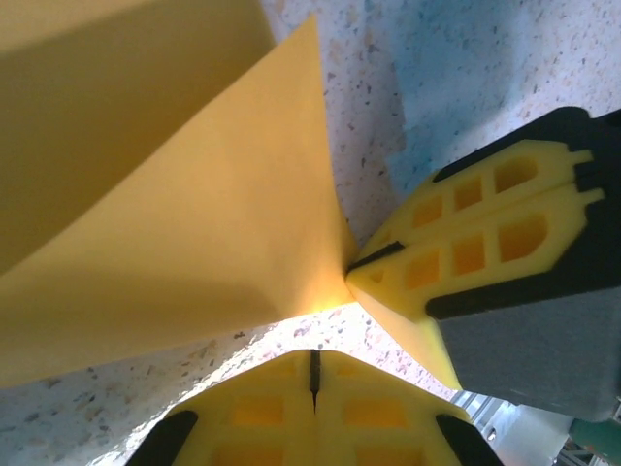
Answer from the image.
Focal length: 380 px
> What is the separation between the fingertips and the paper at [225, 235]? Tell me briefly.
Around 4.4 cm, I'd say.
